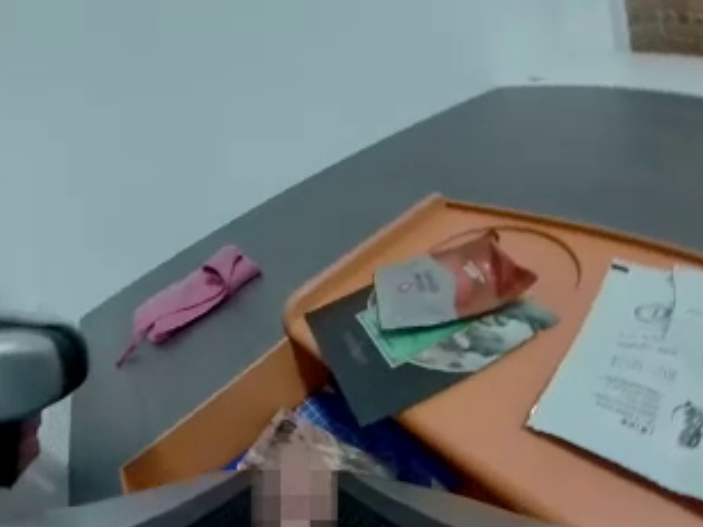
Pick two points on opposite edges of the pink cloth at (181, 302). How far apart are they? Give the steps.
True size: about 16.2 cm
Edge pixels: (132, 338), (246, 258)
Size in the image = sqrt((246 - 132)^2 + (338 - 258)^2) = 139 px
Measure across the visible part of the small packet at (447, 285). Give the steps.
True size: about 6.7 cm
Edge pixels: (377, 309), (513, 263)
Size in the image = sqrt((513 - 377)^2 + (309 - 263)^2) = 144 px
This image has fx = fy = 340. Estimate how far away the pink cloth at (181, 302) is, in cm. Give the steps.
Depth = focal length * true size / size in the image = 340 * 16.2 / 139 = 39.6 cm
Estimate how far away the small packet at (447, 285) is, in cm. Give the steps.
Depth = focal length * true size / size in the image = 340 * 6.7 / 144 = 15.8 cm
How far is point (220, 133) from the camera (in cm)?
54.9
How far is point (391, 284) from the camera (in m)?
0.171
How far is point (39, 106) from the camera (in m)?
0.396
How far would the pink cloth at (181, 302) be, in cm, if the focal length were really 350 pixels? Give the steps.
Depth = focal length * true size / size in the image = 350 * 16.2 / 139 = 40.8 cm
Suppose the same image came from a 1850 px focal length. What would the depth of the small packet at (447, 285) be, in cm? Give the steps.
Depth = focal length * true size / size in the image = 1850 * 6.7 / 144 = 86.1 cm
